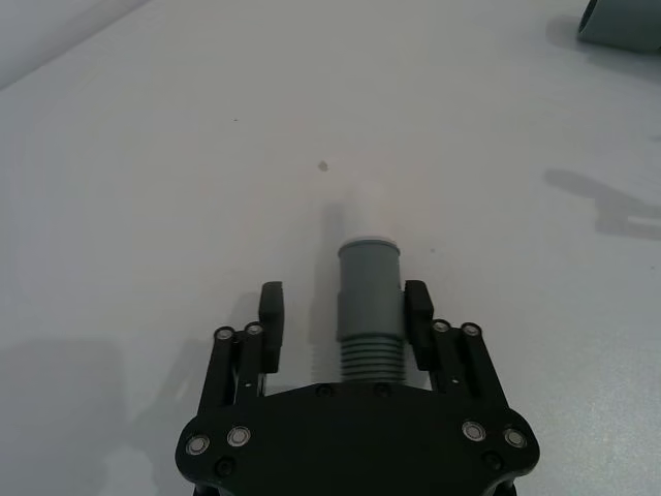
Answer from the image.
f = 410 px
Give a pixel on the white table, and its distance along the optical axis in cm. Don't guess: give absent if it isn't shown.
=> [156, 206], 19.1 centimetres
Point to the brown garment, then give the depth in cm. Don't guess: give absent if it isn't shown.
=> absent
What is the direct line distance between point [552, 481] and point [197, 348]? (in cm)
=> 14.4
